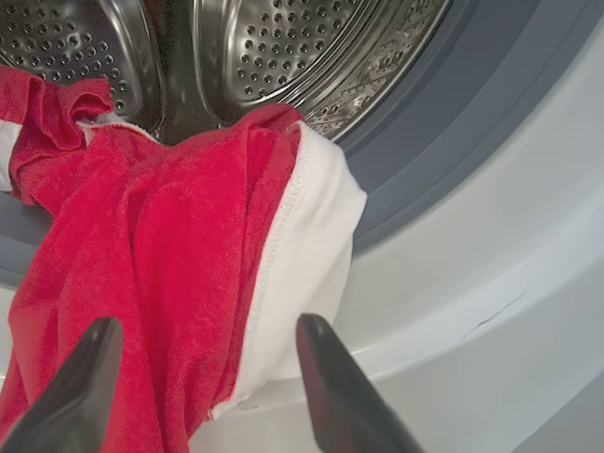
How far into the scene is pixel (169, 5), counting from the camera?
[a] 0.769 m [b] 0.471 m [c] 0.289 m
[b]
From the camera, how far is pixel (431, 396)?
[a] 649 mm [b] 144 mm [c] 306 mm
[c]
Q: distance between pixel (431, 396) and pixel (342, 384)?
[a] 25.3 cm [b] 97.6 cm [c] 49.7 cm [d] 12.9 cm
[a]
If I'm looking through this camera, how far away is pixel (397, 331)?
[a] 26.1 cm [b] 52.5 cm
[a]
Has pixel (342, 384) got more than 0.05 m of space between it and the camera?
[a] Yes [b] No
[a]
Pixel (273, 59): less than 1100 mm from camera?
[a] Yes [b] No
[a]
